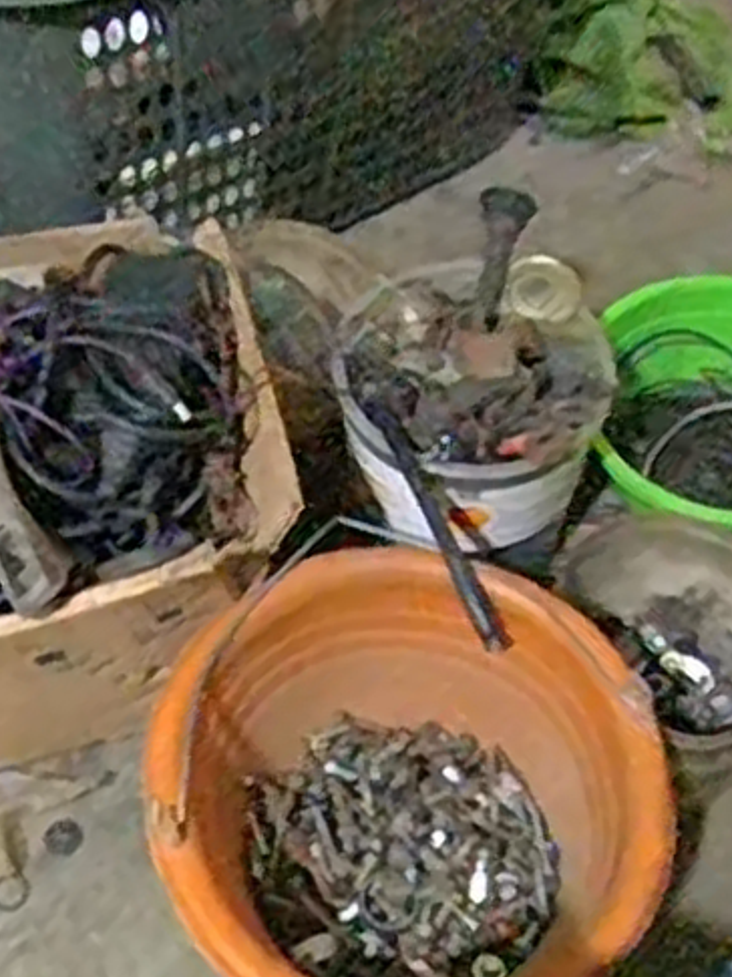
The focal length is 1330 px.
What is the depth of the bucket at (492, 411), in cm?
81.8
